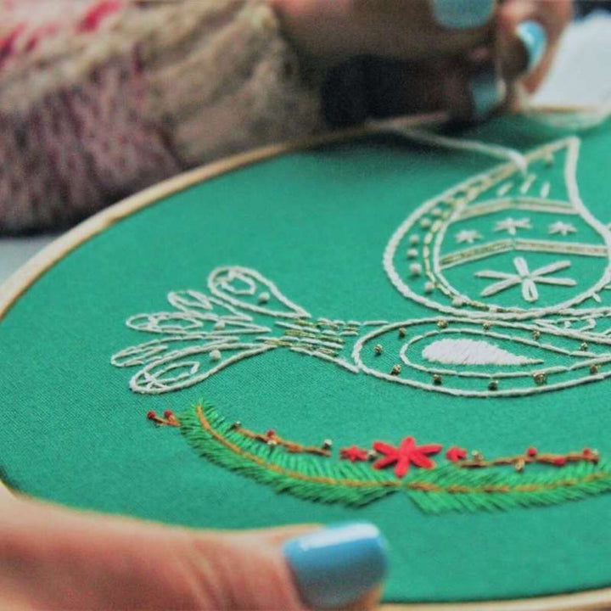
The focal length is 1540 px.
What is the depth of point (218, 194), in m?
0.349
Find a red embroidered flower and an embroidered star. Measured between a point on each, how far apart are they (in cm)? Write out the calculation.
Red embroidered flower: pixel (405, 455), depth ≈ 24.5 cm
Embroidered star: pixel (525, 278), depth ≈ 29.4 cm
Gap across the image ≈ 3.9 cm
Depth gap = 29.4 - 24.5 = 4.9 cm
Straight-line distance = sqrt(gap across the image^2 + depth gap^2) = sqrt(3.9^2 + 4.9^2) = 6.3 cm
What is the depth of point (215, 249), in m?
0.321
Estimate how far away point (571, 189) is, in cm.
32.8
